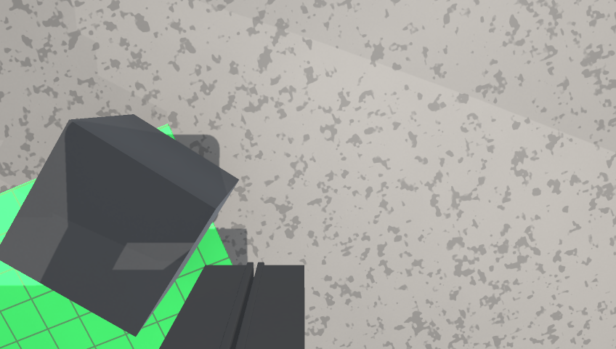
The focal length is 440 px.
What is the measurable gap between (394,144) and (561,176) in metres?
0.065

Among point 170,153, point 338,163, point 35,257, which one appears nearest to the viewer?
point 35,257

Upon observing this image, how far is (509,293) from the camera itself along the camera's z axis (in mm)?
175

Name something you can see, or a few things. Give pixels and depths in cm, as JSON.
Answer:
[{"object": "cube", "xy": [115, 217], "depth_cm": 12.1}]

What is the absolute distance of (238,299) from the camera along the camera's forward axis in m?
0.076

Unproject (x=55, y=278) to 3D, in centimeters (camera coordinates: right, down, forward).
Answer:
(-7.1, 2.9, 12.4)

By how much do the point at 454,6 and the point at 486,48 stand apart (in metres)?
0.019

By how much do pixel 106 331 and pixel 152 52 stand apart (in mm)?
110

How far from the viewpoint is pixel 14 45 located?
0.157 m

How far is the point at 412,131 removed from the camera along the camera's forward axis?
0.164 metres

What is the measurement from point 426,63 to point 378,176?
0.045 metres

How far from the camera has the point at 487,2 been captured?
0.513 ft

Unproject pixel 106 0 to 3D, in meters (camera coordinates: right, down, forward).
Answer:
(-0.071, -0.061, 0.155)

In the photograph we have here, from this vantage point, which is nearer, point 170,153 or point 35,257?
point 35,257

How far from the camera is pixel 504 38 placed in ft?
0.520

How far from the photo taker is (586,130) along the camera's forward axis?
0.540ft

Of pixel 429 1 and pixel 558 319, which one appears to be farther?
pixel 558 319

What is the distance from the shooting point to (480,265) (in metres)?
0.173
